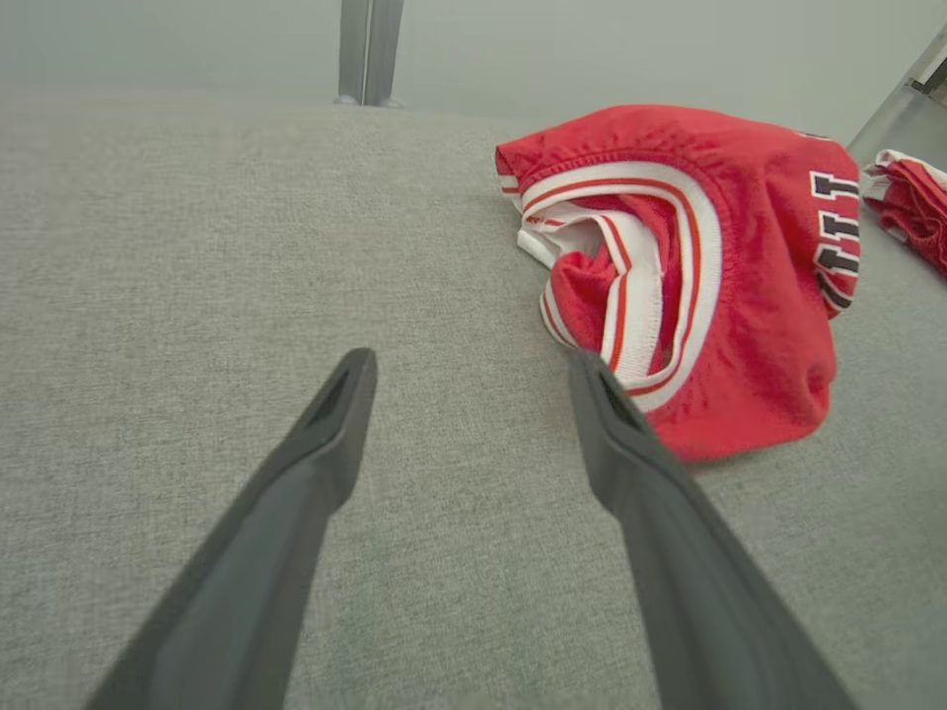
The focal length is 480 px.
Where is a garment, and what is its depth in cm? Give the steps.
Position in the image: (684, 203)
Edge pixels: (658, 106), (757, 447)
Span in pixels = √((757 - 658)² + (447 - 106)²) = 355 px
Real span ≈ 16.7 cm
Distance = focal length · real span / span in pixels = 480 · 16.7 / 355 = 22.6 cm
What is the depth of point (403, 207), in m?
0.289
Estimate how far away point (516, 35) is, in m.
0.654
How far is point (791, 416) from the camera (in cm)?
20.8
